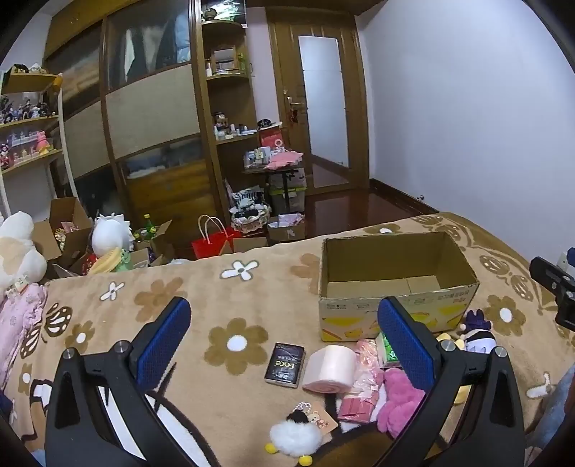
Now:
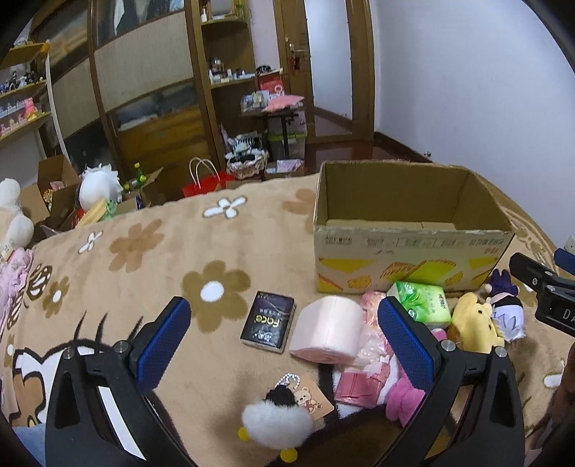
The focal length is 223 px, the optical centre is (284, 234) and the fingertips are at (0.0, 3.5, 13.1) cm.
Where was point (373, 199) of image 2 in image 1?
[365, 264]
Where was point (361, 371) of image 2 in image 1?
[357, 396]
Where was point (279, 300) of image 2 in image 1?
[293, 349]
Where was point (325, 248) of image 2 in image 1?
[327, 311]
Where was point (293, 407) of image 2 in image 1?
[308, 424]
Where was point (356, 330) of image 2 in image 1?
[351, 368]
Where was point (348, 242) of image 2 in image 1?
[343, 307]
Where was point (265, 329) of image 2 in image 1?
[283, 370]
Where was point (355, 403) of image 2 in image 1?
[354, 420]
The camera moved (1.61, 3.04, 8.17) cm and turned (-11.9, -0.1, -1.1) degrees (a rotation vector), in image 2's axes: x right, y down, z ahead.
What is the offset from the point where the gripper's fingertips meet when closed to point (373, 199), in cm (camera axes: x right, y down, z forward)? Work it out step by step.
In image 1: (365, 264)
Lens distortion: too large to triangulate
Estimated depth ≈ 31.8 cm
Right of the camera ≈ 13.6 cm
Down from the camera ≈ -5.4 cm
From the fingertips = (right, down, depth) - fingertips = (13.6, -5.4, 31.8) - (0.0, 3.5, 13.1) = (13.6, -8.9, 18.7) cm
Between the fingers? no
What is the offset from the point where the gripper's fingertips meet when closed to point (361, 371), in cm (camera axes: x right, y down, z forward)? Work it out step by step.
In image 1: (357, 396)
Lens distortion: too large to triangulate
Estimated depth ≈ 17.0 cm
Right of the camera ≈ 7.2 cm
Down from the camera ≈ 12.9 cm
From the fingertips = (right, down, depth) - fingertips = (7.2, 12.9, 17.0) - (0.0, 3.5, 13.1) = (7.2, 9.4, 3.9) cm
Between the fingers? no
